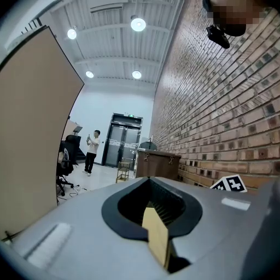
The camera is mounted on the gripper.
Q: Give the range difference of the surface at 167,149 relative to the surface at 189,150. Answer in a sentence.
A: The surface at 167,149 is farther from the camera than the surface at 189,150 by 0.59 m.
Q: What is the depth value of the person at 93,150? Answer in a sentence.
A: The distance between the camera and the person at 93,150 comes out to 2.63 m.
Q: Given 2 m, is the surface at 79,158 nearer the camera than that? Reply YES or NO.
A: NO
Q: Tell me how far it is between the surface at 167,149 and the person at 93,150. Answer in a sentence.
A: A straight line from the surface at 167,149 to the person at 93,150 would be 2.43 m long.
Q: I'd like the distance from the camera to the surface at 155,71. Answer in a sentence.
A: In this image, the depth of the surface at 155,71 is roughly 3.93 m.
